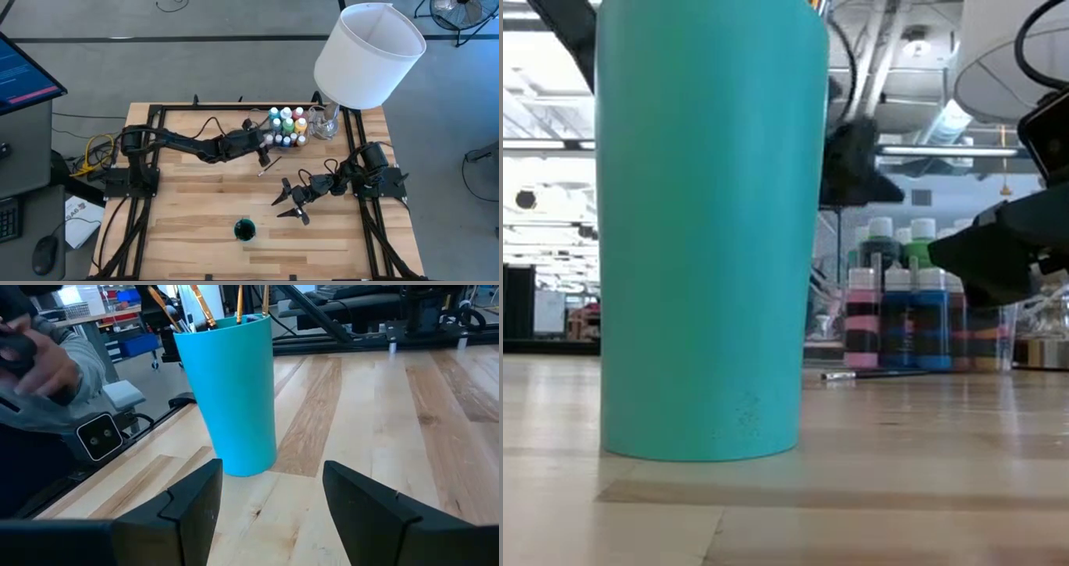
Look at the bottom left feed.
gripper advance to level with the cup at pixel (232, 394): 3.7 in
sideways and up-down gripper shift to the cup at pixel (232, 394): 0.9 in to the left, 0.4 in up
